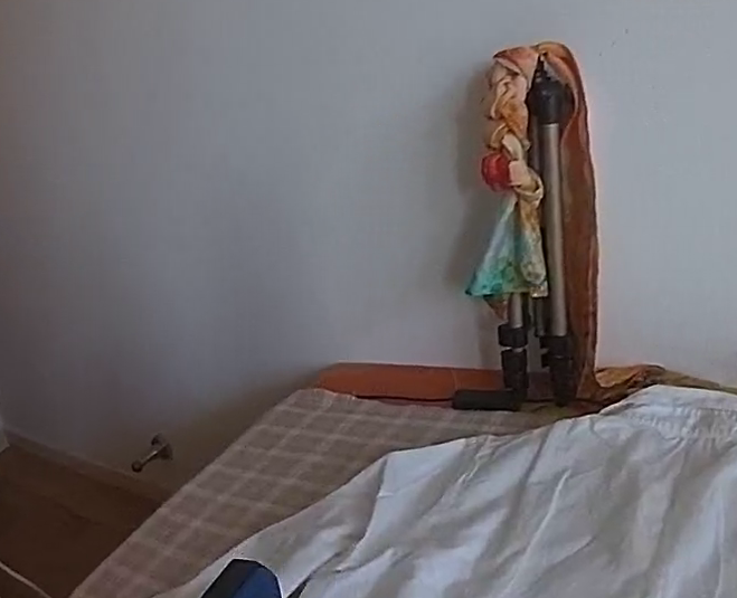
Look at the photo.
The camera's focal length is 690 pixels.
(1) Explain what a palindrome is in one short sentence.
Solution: A palindrome is a word or phrase that reads the same forwards and backwards.
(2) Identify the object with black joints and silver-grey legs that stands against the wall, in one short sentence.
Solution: It is a folded tripod.
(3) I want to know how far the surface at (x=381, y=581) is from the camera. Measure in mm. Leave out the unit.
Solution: 421
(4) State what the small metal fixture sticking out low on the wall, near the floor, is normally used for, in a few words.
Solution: Stopping a door from hitting the wall
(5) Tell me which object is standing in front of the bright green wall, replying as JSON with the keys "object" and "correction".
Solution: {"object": "folded tripod draped with a scarf", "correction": "The wall is a plain whitish grey, not bright green."}
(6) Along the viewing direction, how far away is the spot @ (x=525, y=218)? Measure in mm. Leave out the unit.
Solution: 548
